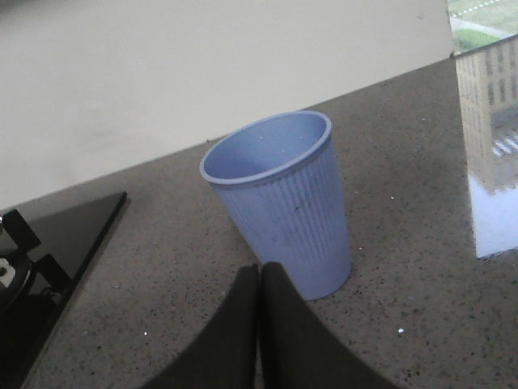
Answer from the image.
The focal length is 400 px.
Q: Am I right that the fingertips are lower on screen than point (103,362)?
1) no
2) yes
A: 1) no
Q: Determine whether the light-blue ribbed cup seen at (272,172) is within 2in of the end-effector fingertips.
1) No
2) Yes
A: 1) No
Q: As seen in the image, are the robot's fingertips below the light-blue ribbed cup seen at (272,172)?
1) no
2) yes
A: 2) yes
